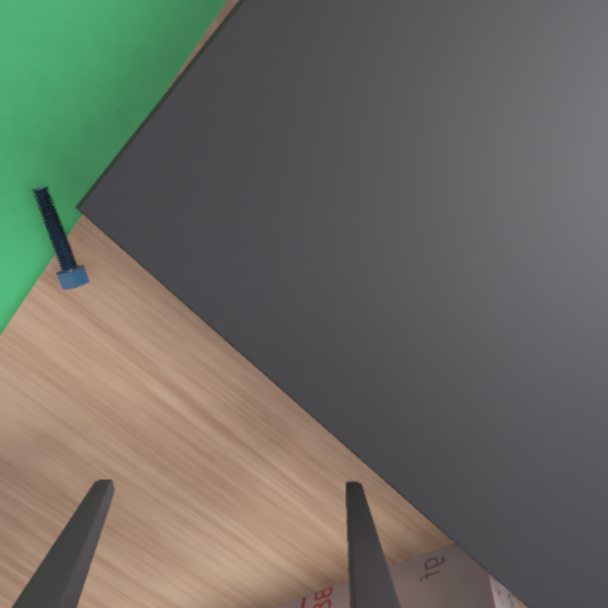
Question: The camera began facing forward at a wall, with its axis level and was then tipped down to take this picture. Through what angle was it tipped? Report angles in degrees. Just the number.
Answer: 69

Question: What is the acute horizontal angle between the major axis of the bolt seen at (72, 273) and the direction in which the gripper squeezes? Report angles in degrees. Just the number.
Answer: 77

